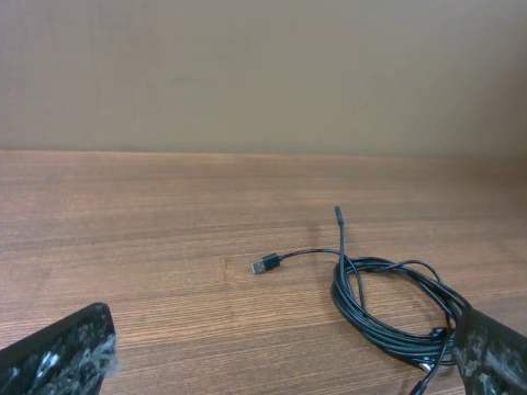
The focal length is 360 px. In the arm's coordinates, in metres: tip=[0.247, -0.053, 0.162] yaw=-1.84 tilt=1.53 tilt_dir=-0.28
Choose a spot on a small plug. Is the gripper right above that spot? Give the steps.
Small plug: pixel (268, 262)
Where the gripper would land: below the image
Gap right in the image ≈ -0.002 m
Gap up in the image ≈ 0.226 m
Image right, in the arm's axes = (cos(yaw), sin(yaw)) = (cos(-1.84), sin(-1.84)) = (-0.266, -0.964)
Image up, in the arm's axes = (-sin(yaw), cos(yaw)) = (0.964, -0.266)
Move = gap right × image right + gap up × image up = -0.002 × (-0.266, -0.964) + 0.226 × (0.964, -0.266) = (0.218, -0.058) m
Target = tip + move = (0.247, -0.053) + (0.218, -0.058) = (0.465, -0.111) m
Distance to move = √(0.218² + (-0.058)²) = 0.226 m
Lined up (within 0.02 m)? 0.226 ≥ 0.02, so no
